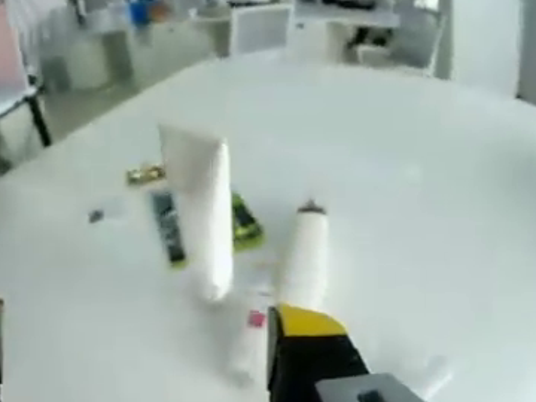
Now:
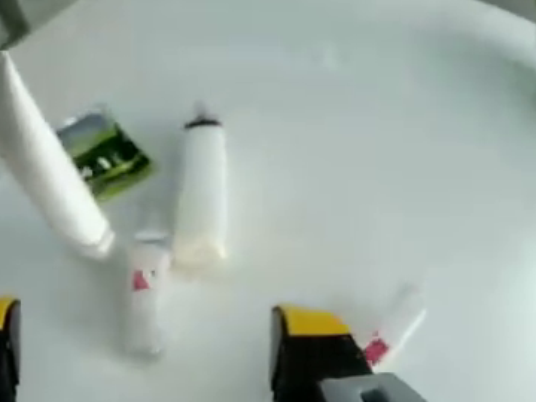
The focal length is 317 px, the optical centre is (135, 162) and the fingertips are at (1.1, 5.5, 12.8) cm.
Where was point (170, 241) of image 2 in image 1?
[276, 298]
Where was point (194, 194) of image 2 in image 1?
[299, 265]
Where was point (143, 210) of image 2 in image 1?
[256, 270]
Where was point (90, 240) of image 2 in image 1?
[220, 287]
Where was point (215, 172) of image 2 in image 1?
[318, 251]
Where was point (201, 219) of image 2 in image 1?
[306, 284]
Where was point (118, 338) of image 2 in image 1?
[223, 367]
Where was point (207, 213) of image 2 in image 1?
[311, 281]
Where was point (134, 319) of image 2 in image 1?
[243, 351]
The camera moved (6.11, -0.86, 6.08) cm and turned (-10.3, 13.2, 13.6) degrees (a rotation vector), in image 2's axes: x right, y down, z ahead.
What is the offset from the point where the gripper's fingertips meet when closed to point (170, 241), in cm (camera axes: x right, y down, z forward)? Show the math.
Match in image 1: (276, 298)
Lens distortion: too large to triangulate
Depth by eye: about 21.8 cm
Right of the camera: about 2.5 cm
Down from the camera: about 5.6 cm
From the fingertips = (right, down, depth) - fingertips = (2.5, 5.6, 21.8) - (1.1, 5.5, 12.8) = (1.4, 0.1, 9.0) cm
Between the fingers? no
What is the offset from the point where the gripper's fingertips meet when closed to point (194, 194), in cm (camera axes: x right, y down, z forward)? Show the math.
Match in image 1: (299, 265)
Lens distortion: too large to triangulate
Depth by eye: about 22.9 cm
Right of the camera = (x - centre x) * depth / focal length = (194 - 135) * 22.9 / 317 = 4.3 cm
Down from the camera = (y - centre y) * depth / focal length = (194 - 162) * 22.9 / 317 = 2.3 cm
From the fingertips = (right, down, depth) - fingertips = (4.3, 2.3, 22.9) - (1.1, 5.5, 12.8) = (3.2, -3.2, 10.1) cm
Between the fingers? no
